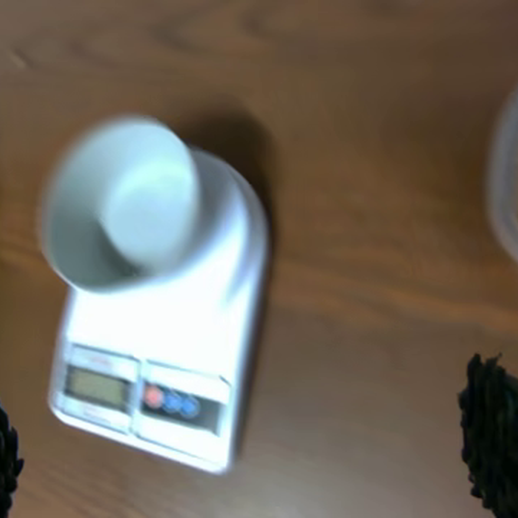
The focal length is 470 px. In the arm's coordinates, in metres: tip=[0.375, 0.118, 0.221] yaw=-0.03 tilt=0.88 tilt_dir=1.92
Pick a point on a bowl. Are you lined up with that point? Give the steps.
Bowl: pixel (123, 205)
Where the gripper would land if lowered straight down: (369, 434)
Gap right in the picture ≈ -0.159 m
Gap up in the picture ≈ 0.163 m
Picture right, in the arm's axes = (cos(yaw), sin(yaw)) = (cos(-0.03), sin(-0.03)) = (1.000, -0.030)
Picture up, in the arm's axes = (-sin(yaw), cos(yaw)) = (0.030, 1.000)
Move = gap right * picture right + gap up * picture up = -0.159 * (1.000, -0.030) + 0.163 * (0.030, 1.000) = (-0.154, 0.168) m
Goal = tip + move = (0.375, 0.118) + (-0.154, 0.168) = (0.221, 0.286) m
Distance to move = sqrt((-0.154)^2 + 0.168^2) = 0.228 m
Lined up (within 0.02 m)? 0.228 >= 0.02, so no
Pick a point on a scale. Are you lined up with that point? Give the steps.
Scale: pixel (176, 346)
Where the gripper would land if lowered straight down: (369, 434)
Gap right in the picture ≈ -0.123 m
Gap up in the picture ≈ 0.057 m
Picture right, in the arm's axes = (cos(yaw), sin(yaw)) = (cos(-0.03), sin(-0.03)) = (1.000, -0.030)
Picture up, in the arm's axes = (-sin(yaw), cos(yaw)) = (0.030, 1.000)
Move = gap right * picture right + gap up * picture up = -0.123 * (1.000, -0.030) + 0.057 * (0.030, 1.000) = (-0.121, 0.061) m
Goal = tip + move = (0.375, 0.118) + (-0.121, 0.061) = (0.254, 0.179) m
Distance to move = sqrt((-0.121)^2 + 0.061^2) = 0.136 m
Lined up (within 0.02 m)? 0.136 >= 0.02, so no
